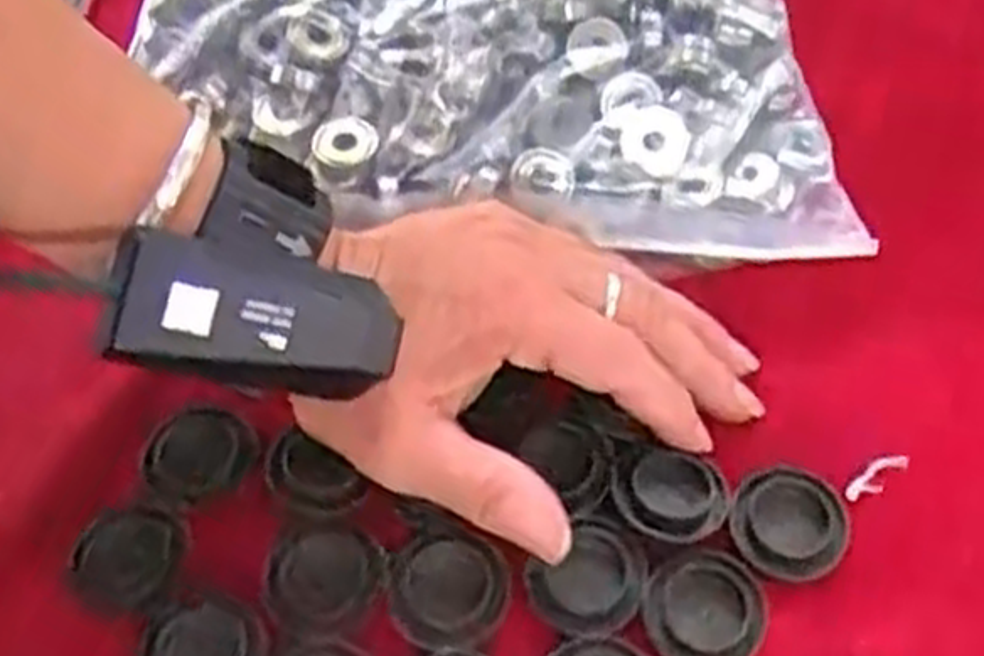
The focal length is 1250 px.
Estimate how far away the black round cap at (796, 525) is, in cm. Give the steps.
Opposite edges: (728, 525), (850, 525)
Physical span ≈ 3.5 cm
Span in the image = 850 − 728 = 122 px
Depth = focal length × physical span ÷ span in the image = 1250 × 3.5 ÷ 122 = 35.9 cm
